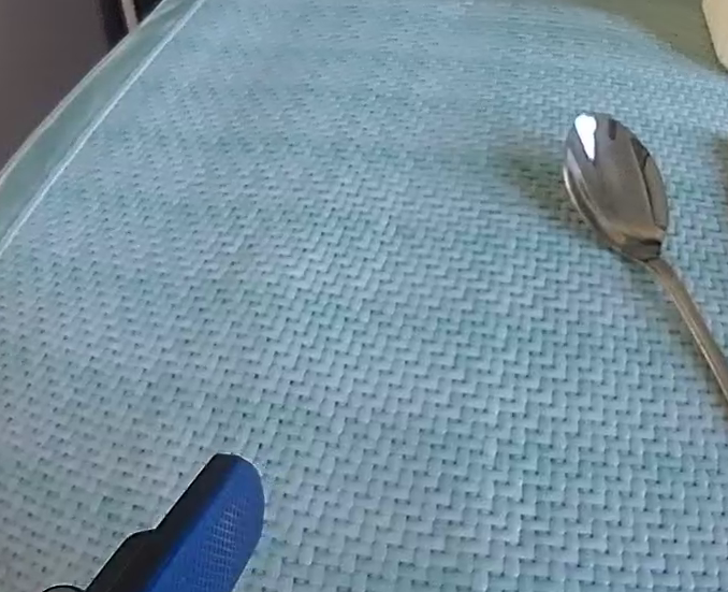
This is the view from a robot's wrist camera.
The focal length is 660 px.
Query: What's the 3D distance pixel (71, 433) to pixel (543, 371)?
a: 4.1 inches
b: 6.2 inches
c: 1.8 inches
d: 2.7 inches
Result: b
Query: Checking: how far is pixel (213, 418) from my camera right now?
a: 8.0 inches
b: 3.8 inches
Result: a
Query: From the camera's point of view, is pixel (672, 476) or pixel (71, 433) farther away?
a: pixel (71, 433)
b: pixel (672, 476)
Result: a
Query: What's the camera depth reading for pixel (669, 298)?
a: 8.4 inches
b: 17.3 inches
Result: a
